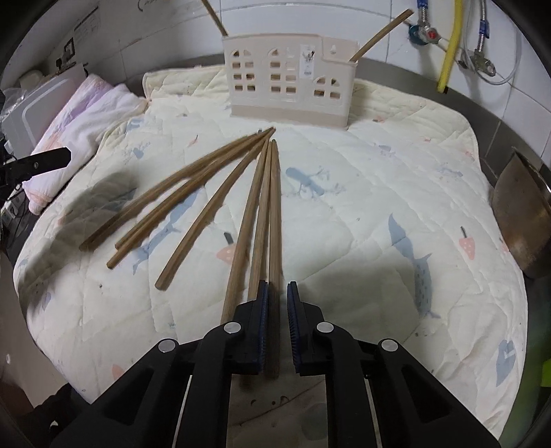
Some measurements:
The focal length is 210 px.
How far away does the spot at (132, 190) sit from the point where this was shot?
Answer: Around 20.6cm
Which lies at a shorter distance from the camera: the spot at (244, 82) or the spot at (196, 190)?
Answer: The spot at (196, 190)
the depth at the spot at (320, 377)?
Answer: Around 9.7cm
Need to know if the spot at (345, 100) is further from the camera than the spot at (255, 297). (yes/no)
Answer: Yes
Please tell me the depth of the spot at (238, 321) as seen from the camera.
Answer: Around 8.7cm
